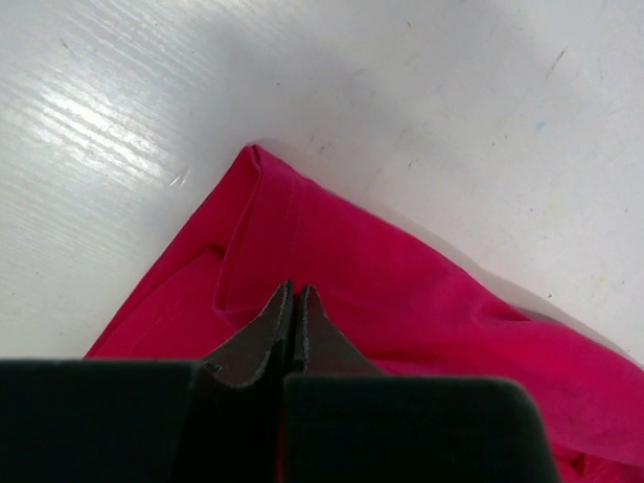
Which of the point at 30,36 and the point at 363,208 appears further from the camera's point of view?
the point at 363,208

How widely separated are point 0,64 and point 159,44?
63mm

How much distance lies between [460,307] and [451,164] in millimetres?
94

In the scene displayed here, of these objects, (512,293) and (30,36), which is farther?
(512,293)

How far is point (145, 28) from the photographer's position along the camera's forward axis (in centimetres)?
16.9

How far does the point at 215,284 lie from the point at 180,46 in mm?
115

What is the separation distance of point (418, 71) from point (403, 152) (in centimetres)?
4.1

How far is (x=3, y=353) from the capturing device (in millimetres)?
217

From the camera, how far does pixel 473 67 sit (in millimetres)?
210

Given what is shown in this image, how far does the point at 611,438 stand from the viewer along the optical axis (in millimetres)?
372

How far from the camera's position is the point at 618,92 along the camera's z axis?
23.7 centimetres

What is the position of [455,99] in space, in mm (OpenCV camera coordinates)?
(70, -74, 215)

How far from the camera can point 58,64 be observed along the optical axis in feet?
0.549

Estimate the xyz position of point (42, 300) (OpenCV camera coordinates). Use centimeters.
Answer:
(-14.6, 3.1, 21.0)

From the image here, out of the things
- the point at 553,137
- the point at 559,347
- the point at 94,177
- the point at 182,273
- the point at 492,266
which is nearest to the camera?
the point at 94,177

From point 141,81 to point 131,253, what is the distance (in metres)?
0.086

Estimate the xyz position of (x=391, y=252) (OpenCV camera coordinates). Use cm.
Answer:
(4.0, 0.6, 23.7)

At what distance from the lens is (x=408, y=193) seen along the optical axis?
0.233 metres

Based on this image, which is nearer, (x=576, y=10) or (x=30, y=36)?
(x=30, y=36)

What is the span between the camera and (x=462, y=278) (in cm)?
25.9

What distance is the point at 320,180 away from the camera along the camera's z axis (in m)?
0.217

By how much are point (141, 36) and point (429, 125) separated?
14.3 centimetres

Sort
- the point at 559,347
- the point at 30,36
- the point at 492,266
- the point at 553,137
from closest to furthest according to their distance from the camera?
the point at 30,36 < the point at 553,137 < the point at 492,266 < the point at 559,347
